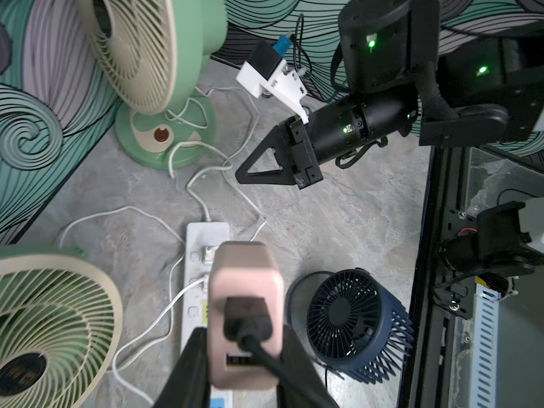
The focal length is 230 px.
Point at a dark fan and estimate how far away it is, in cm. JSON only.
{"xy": [359, 322], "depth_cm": 29.4}
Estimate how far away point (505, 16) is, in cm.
40.7
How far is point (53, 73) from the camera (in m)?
0.386
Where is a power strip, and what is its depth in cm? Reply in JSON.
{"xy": [204, 234], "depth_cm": 40.3}
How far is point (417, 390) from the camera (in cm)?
36.6
